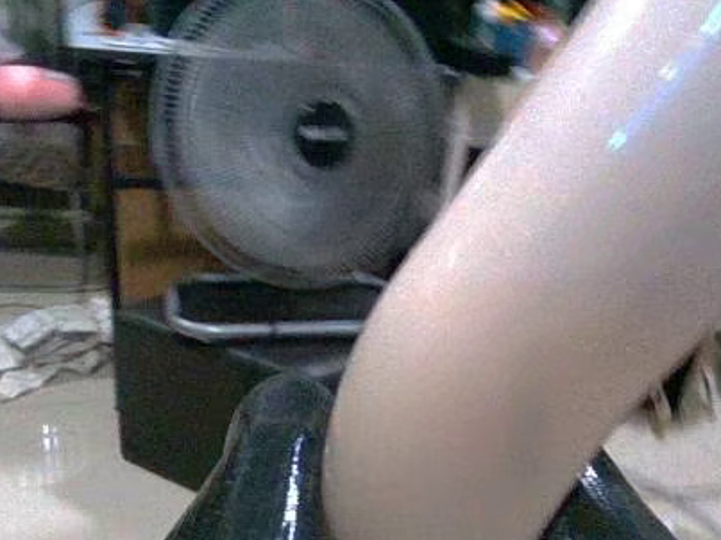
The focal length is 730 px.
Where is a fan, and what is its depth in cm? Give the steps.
Position in the image: (297, 106)
Endpoints: (152, 119), (440, 130)
Apparent size = √((440 − 152)² + (130 − 119)²) = 288 px
Actual size ≈ 40.5 cm
Depth = focal length × actual size / apparent size = 730 × 40.5 / 288 = 102.7 cm
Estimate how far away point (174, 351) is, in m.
1.06
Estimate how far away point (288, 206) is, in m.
1.00
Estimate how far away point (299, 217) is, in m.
1.01
